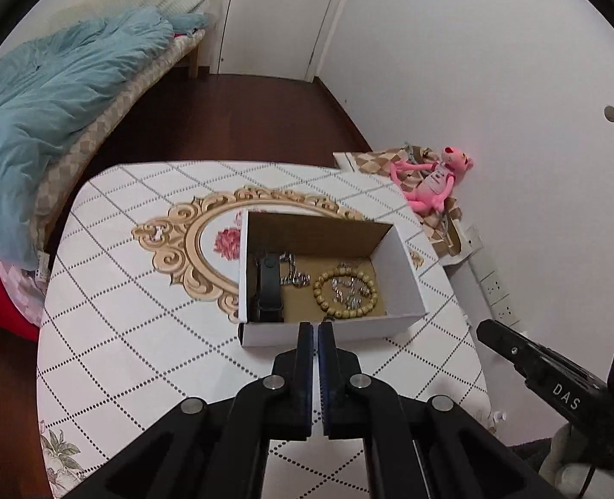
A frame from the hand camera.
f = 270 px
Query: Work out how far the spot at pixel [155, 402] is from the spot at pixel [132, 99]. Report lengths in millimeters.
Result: 829
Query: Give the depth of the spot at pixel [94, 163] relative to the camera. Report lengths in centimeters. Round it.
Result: 91
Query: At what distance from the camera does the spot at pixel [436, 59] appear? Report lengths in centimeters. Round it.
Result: 78
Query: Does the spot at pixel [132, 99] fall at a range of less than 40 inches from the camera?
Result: Yes
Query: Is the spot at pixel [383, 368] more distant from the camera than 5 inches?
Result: Yes
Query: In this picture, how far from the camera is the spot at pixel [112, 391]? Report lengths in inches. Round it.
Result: 7
